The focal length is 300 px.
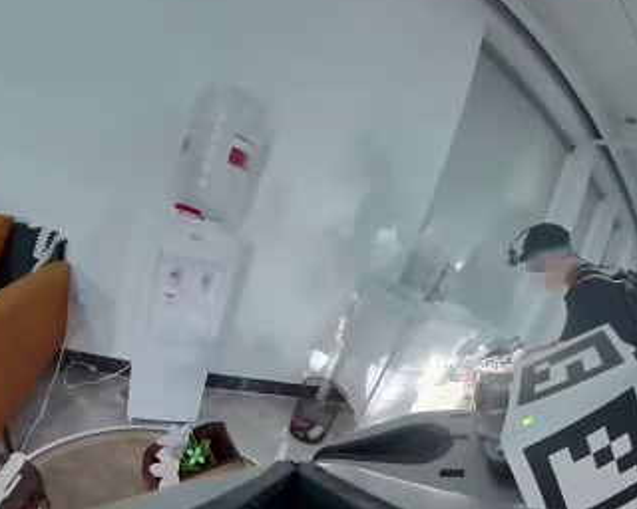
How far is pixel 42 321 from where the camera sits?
83.9 cm

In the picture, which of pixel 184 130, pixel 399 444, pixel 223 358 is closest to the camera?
pixel 399 444

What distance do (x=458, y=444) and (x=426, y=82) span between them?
183.4 cm

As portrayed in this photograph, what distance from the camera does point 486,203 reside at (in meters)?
2.074

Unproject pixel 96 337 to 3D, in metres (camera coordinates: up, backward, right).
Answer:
(-0.354, -1.161, -1.048)

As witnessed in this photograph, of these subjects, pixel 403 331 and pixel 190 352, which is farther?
pixel 403 331

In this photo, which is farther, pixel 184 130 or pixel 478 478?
pixel 184 130

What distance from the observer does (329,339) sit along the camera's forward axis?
164.8cm

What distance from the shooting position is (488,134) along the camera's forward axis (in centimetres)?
196.7

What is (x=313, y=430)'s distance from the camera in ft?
4.384

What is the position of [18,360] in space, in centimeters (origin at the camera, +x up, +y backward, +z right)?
(-29.6, -65.2, -95.9)

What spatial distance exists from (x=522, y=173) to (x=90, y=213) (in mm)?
2838

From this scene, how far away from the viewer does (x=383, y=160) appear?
1546 mm

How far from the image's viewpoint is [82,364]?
114.7cm

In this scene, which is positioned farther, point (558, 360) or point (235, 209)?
point (235, 209)

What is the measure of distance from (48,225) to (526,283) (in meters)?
3.418

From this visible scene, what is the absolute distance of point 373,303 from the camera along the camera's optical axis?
1.501 metres

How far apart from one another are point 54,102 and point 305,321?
5.072ft

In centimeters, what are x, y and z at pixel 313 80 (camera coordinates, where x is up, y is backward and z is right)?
(80.3, -133.5, -1.2)

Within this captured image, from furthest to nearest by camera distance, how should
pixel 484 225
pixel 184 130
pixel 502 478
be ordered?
pixel 484 225
pixel 184 130
pixel 502 478

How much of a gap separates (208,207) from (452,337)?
1.195 m

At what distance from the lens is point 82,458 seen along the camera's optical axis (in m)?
0.383

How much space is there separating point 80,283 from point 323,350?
129.8cm
